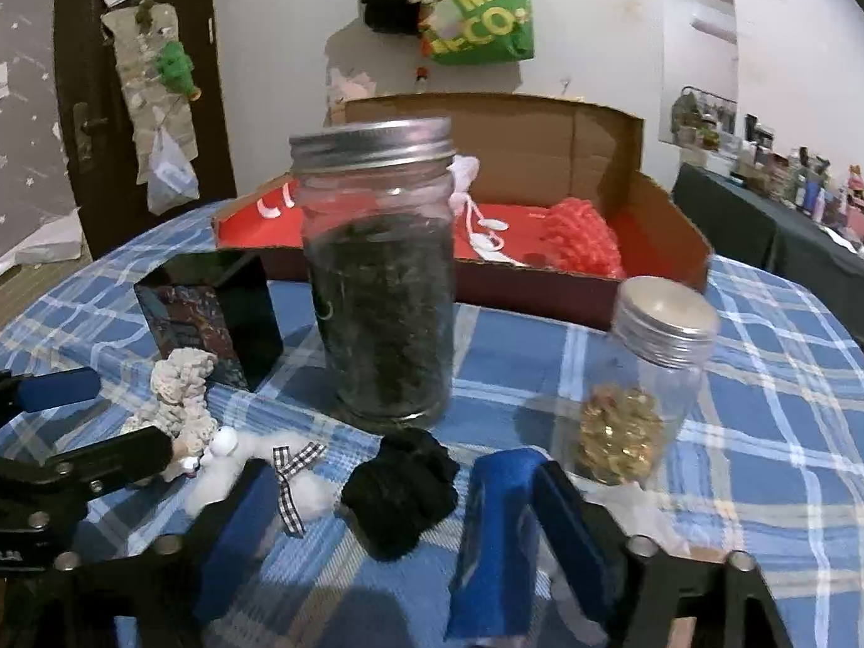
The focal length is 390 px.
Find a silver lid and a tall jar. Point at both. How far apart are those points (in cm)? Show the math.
Silver lid: at (351, 147), depth ~ 9.8 cm
Tall jar: at (375, 186), depth ~ 10.6 cm
Difference across the image ~ 1.2 cm
Depth difference = 10.6 - 9.8 = 0.8 cm
Straight-line distance = sqrt(difference across the image**2 + depth difference**2) = sqrt(1.2**2 + 0.8**2) = 1.4 cm
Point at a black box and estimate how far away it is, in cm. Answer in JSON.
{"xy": [211, 302], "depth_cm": 16.5}
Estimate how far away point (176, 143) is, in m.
1.080
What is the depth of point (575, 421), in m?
0.171
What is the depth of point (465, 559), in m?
0.119
